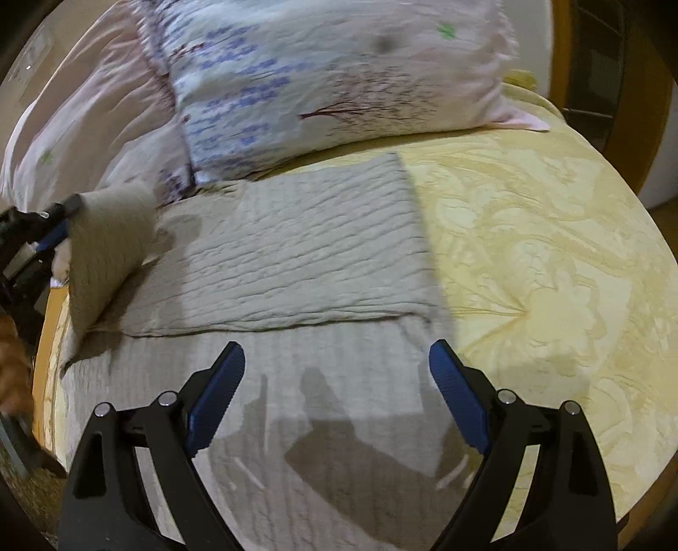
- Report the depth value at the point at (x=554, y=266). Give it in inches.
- 6.0 in
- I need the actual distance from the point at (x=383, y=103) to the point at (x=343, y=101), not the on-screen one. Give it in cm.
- 3.9 cm
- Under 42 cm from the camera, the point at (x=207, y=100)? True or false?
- true
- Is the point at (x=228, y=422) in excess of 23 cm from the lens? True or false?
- false
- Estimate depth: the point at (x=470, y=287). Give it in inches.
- 6.5 in
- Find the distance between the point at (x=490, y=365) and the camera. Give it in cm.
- 13.1 cm
